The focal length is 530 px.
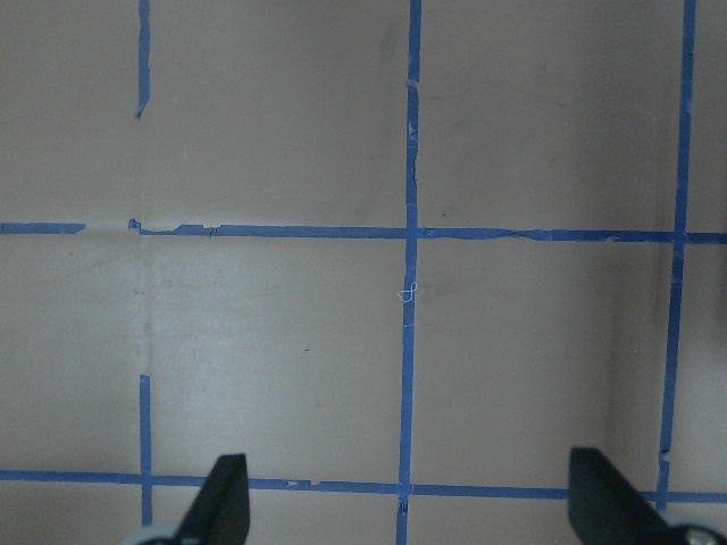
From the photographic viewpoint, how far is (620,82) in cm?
46.4

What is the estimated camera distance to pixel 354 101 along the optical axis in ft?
1.555

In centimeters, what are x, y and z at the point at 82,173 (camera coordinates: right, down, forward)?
(-26.2, -9.2, 48.8)

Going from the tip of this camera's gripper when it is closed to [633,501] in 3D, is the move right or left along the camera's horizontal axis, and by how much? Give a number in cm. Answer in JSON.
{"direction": "right", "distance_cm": 4.7}

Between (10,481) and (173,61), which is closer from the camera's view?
(173,61)

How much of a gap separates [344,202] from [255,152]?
0.093 m

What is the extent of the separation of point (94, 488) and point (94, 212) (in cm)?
26.6

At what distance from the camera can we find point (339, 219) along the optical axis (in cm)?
48.2

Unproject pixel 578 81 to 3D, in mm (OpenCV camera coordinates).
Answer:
(188, -169, 465)

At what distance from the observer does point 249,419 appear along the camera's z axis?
498mm

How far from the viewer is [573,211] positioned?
0.474 m

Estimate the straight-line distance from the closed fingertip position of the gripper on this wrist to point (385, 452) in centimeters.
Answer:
35.3

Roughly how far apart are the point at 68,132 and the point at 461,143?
14.19 inches

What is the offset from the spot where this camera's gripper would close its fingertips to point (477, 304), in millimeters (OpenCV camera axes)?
(90, -28, 323)

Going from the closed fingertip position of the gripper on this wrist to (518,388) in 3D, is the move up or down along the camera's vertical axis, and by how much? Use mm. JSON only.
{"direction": "down", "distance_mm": 50}

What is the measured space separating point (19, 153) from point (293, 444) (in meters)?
0.373

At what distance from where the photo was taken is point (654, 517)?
0.111 meters

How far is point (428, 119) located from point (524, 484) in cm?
34.7

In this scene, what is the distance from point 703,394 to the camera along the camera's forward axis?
48.1cm

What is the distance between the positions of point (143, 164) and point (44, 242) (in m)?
0.121

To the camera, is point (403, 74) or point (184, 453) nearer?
point (403, 74)

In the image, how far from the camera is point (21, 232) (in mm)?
494

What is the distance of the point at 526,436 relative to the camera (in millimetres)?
490

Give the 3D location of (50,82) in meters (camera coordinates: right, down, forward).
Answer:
(-0.290, -0.175, 0.483)
